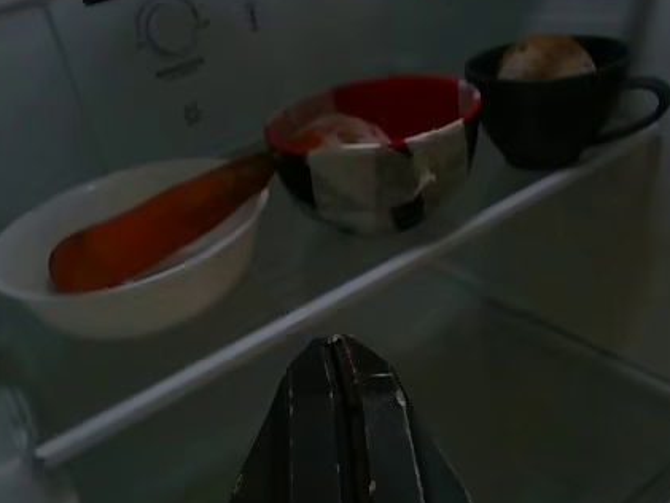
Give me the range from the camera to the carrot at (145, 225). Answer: 13.7 inches
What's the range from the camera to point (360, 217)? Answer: 14.2 inches
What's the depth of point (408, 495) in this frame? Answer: 2.8 inches
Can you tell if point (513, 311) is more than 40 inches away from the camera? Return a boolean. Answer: False
